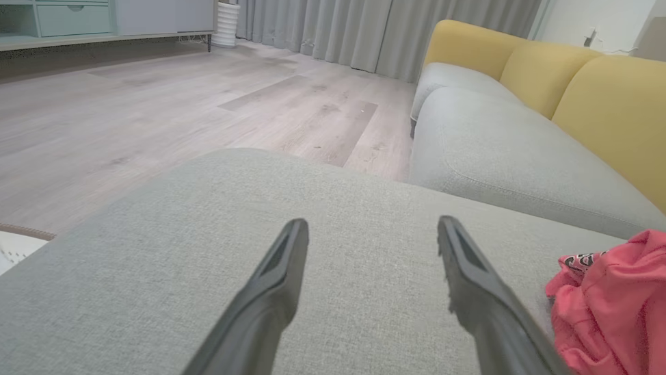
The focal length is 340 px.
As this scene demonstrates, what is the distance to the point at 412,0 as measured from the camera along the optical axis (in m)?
3.437

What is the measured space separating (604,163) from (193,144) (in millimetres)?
1422

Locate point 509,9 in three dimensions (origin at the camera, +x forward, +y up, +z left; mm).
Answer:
(3250, 1828, -1797)

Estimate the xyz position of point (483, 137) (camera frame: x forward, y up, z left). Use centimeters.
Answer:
(84.6, 13.2, -39.7)

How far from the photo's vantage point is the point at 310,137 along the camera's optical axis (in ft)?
5.375

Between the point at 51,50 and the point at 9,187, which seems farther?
the point at 51,50

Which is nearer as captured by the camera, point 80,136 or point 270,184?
point 270,184

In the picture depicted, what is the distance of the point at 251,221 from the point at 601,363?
12.23 inches

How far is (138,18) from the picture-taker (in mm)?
2133

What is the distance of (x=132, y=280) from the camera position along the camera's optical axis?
0.267 metres

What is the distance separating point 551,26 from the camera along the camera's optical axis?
2.658m

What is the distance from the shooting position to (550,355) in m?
0.055

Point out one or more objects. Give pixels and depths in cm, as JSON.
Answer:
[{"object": "garment", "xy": [651, 321], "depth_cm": 17.6}]

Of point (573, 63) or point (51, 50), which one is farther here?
point (51, 50)

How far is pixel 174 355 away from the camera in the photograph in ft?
0.711

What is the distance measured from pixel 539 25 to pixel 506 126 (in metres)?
2.781

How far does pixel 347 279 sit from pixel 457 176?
48.6 cm

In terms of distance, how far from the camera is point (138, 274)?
0.899 ft
